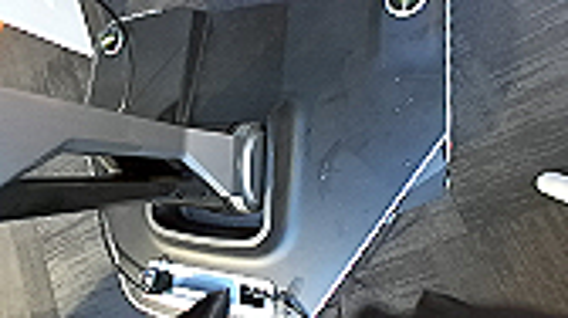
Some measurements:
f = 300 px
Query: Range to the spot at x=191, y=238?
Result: around 443 millimeters
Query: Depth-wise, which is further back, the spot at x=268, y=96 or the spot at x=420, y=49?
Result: the spot at x=268, y=96
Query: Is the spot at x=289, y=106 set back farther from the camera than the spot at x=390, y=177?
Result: yes
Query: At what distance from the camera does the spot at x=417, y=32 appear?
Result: around 395 millimeters
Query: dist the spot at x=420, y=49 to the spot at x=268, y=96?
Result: around 230 millimeters
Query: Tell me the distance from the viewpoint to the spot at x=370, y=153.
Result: around 393 millimeters
